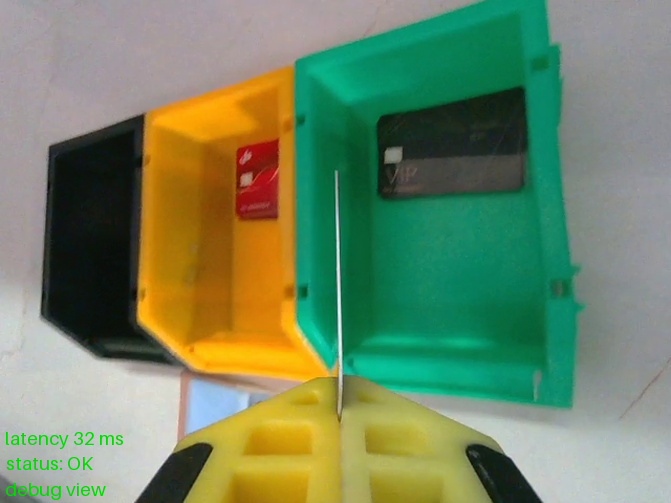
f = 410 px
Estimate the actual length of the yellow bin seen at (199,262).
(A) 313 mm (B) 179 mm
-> (B) 179 mm
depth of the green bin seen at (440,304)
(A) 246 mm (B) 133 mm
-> (A) 246 mm
